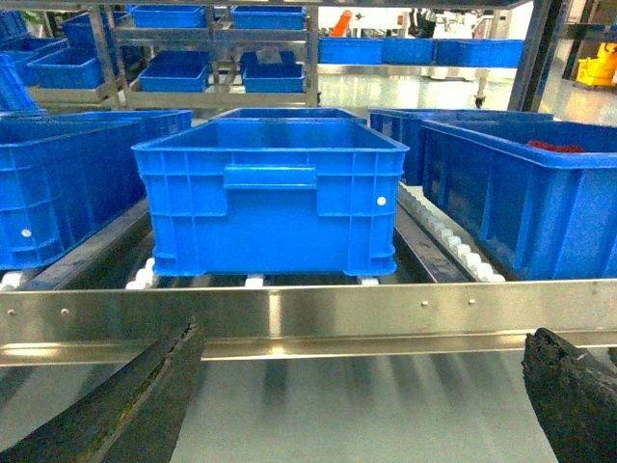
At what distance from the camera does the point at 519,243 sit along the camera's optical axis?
51.9cm

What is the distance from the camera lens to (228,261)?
51.2 centimetres

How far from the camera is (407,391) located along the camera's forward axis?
787mm

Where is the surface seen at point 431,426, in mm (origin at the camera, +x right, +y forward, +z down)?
(216, 718, 349)

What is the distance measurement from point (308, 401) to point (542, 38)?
3.819 ft

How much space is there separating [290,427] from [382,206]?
46.8 cm

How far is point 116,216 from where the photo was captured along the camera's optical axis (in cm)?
73.9

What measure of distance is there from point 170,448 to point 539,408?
92 millimetres

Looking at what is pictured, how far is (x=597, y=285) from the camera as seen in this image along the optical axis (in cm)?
46.2

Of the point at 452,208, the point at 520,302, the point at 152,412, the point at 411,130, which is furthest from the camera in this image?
the point at 411,130

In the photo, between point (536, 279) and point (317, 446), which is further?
point (317, 446)

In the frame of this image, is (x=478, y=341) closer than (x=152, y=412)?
No

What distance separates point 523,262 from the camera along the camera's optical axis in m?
0.526

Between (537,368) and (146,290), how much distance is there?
0.422m

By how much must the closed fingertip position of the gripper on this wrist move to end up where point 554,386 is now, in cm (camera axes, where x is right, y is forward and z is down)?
(4.7, -1.1, 1.1)

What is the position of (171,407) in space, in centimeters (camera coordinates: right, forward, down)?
(-3.0, 8.1, 3.5)

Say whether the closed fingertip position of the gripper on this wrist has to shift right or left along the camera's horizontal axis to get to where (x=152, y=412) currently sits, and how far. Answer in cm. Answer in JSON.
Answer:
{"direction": "left", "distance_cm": 4.0}

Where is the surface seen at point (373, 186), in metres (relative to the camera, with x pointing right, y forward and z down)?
(0.071, 0.472, -0.065)

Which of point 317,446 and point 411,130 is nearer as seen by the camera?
point 317,446

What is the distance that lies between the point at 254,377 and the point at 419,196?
0.602m

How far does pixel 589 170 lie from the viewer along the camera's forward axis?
0.447 m

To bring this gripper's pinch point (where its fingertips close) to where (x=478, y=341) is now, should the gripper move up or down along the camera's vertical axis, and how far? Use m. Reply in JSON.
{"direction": "down", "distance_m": 0.104}

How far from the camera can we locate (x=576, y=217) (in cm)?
47.3

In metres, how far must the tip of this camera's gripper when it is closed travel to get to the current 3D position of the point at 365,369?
0.782

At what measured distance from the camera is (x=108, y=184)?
0.713m

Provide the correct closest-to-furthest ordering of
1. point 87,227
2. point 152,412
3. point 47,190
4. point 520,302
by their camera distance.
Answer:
point 152,412 → point 520,302 → point 47,190 → point 87,227

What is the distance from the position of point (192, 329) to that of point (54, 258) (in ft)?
1.797
